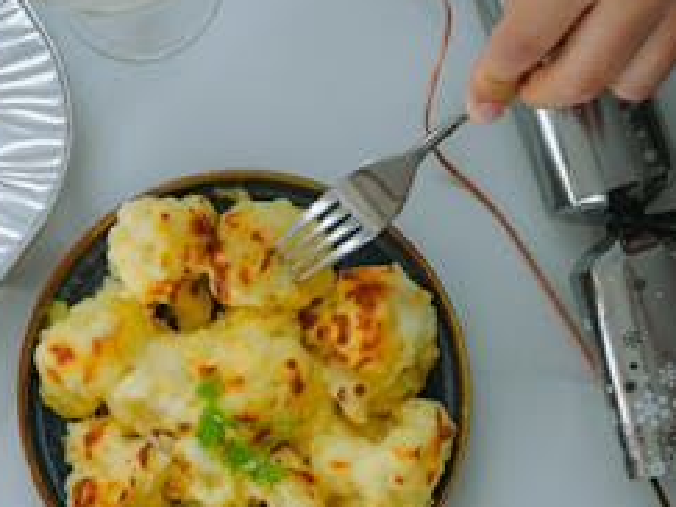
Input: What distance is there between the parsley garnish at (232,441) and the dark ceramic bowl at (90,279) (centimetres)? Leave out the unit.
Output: 9.7
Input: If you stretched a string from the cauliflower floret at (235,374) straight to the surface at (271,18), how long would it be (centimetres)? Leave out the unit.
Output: 18.3
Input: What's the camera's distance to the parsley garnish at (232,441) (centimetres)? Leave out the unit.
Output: 75.2
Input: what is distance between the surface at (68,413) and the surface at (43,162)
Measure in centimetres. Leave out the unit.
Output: 10.8
